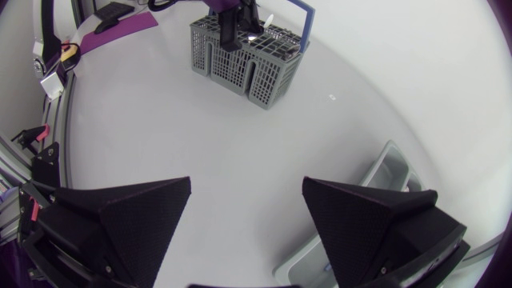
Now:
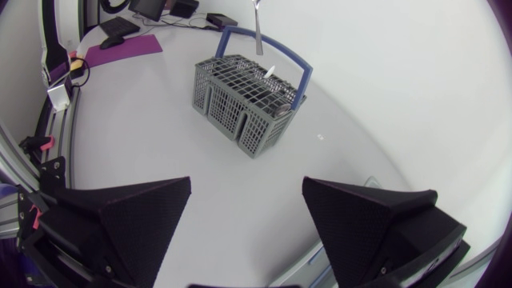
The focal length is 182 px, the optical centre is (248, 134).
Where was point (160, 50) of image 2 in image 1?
[155, 24]
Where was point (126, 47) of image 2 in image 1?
[120, 28]
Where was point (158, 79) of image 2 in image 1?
[153, 51]
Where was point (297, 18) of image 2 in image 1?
out of view
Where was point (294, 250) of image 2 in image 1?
[307, 224]
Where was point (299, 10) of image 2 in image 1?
out of view
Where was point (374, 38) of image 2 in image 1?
out of view
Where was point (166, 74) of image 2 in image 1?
[161, 45]
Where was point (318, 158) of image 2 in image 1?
[332, 119]
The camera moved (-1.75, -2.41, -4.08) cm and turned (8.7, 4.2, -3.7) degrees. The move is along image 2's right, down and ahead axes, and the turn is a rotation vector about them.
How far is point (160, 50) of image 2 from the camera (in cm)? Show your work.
Match in image 1: (155, 24)
Lens distortion: too large to triangulate
Depth ≈ 61.4 cm
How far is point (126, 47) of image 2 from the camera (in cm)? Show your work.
Match in image 1: (120, 28)
Lens distortion: too large to triangulate
Depth ≈ 57.7 cm
